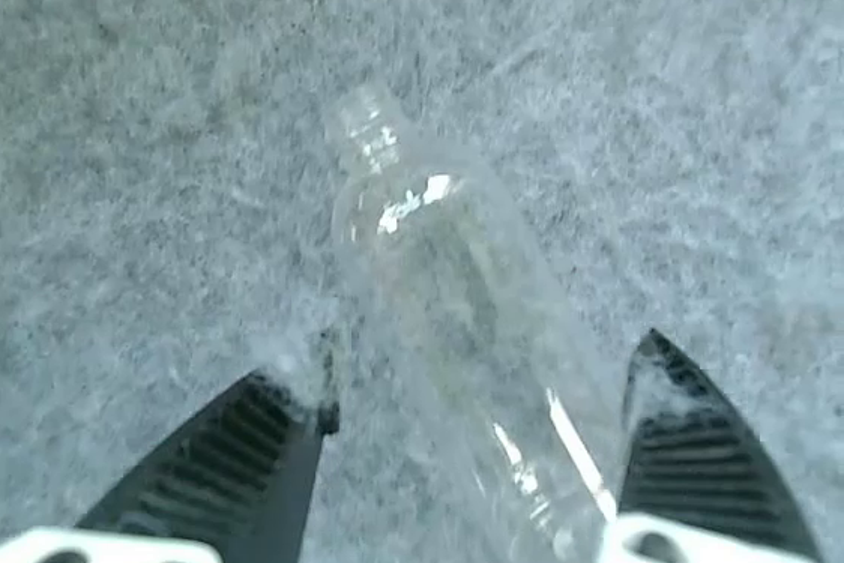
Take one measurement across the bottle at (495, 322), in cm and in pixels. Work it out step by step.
Physical size ≈ 4.6 cm
Opposite edges: (402, 372), (561, 288)
Size in pixels = sqrt((561 - 402)^2 + (372 - 288)^2) = 180 px
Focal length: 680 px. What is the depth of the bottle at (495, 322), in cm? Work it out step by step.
Depth = focal length * physical size / size in pixels = 680 * 4.6 / 180 = 17.4 cm
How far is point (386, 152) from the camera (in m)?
0.174
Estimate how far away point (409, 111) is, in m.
0.174
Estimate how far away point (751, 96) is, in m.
0.179
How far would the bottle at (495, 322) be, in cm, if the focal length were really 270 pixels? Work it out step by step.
Depth = focal length * physical size / size in pixels = 270 * 4.6 / 180 = 6.9 cm
